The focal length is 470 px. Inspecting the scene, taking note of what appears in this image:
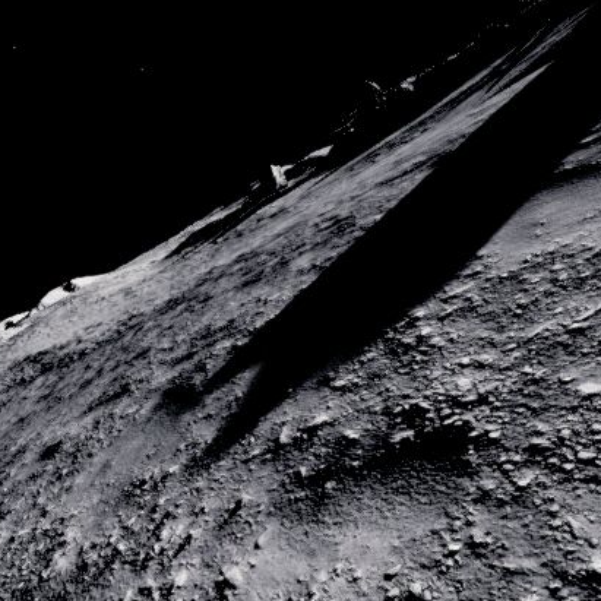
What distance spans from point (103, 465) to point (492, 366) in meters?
3.73

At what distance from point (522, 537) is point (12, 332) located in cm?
6400

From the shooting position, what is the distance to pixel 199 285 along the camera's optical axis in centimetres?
1554

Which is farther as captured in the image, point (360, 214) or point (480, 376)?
point (360, 214)

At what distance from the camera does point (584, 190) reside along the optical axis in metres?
3.33

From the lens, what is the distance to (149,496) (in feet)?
10.7

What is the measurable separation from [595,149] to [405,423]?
334 cm

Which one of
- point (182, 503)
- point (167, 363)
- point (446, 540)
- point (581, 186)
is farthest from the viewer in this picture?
point (167, 363)

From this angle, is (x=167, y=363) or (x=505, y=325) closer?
(x=505, y=325)

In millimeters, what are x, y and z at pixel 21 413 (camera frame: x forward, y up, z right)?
(12426, -2861, -6863)

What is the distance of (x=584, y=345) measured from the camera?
1916 millimetres

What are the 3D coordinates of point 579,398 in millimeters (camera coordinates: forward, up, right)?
(1684, -382, 1085)

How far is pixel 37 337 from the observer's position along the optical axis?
3195 centimetres

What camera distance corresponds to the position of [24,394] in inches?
612

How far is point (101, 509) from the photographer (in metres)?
3.57

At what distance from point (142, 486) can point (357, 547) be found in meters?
2.25

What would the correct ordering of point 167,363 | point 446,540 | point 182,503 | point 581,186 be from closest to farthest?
point 446,540 < point 182,503 < point 581,186 < point 167,363

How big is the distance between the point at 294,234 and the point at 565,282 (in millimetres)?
9343

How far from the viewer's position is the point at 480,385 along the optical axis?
212 cm

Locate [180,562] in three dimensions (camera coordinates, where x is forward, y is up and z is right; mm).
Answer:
(2375, -1323, -589)

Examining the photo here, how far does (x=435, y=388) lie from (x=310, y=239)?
709cm

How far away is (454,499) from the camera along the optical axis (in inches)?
64.9

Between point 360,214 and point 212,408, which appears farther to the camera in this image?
point 360,214
